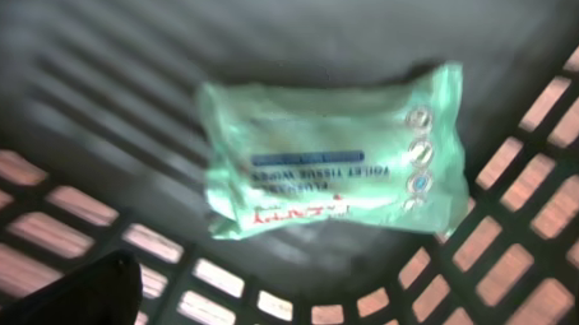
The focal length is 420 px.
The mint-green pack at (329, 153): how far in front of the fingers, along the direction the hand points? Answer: Still 94 millimeters.
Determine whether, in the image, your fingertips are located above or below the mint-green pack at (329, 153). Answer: In the image, the fingertips are below the mint-green pack at (329, 153).
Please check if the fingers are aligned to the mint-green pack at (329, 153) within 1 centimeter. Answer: No.
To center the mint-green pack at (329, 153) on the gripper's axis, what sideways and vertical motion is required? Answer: Move the gripper 10 millimeters to the left and 22 millimeters down.
